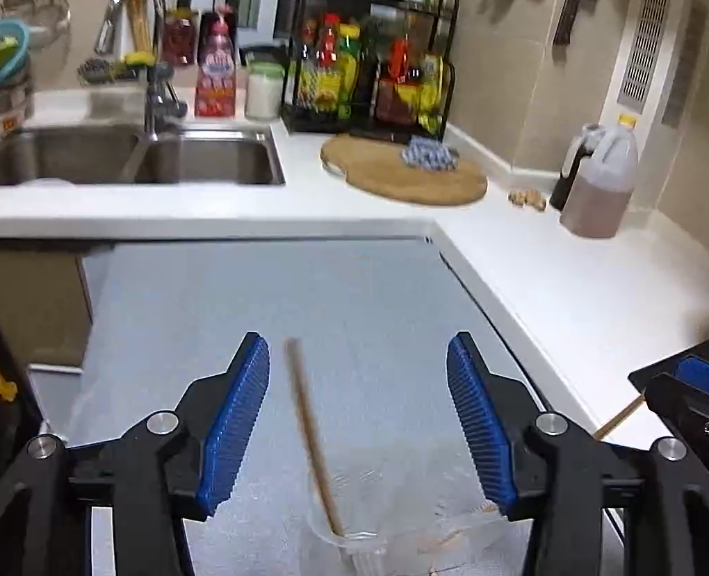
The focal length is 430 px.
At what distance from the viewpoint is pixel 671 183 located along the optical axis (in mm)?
762

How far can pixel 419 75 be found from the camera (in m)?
0.961

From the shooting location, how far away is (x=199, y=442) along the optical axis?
8.1cm

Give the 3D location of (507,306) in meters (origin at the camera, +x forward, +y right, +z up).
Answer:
(0.527, 0.196, -0.027)

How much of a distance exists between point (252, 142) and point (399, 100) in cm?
37.2

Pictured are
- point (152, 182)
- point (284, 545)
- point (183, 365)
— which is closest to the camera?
point (284, 545)

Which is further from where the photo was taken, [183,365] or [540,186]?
[540,186]

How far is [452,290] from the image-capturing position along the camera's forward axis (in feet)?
2.002

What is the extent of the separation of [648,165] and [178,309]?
3.031 ft

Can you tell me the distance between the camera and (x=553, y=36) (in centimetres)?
64.6

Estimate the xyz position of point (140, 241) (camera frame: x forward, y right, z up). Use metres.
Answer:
(0.586, -0.323, 0.063)

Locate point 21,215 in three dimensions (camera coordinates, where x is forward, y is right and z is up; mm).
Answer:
(501, -510, 92)

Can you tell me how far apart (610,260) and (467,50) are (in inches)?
24.05

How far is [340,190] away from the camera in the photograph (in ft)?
2.411

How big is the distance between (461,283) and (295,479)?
388 mm

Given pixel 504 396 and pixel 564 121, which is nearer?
pixel 504 396

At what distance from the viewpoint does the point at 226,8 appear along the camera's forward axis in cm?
83.7

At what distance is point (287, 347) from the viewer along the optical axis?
0.481 m

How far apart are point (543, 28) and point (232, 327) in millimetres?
766

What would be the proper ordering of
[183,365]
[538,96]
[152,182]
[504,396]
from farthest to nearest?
1. [152,182]
2. [538,96]
3. [183,365]
4. [504,396]

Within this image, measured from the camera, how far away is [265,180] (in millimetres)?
827

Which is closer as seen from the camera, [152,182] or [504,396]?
[504,396]

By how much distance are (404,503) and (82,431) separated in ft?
1.018
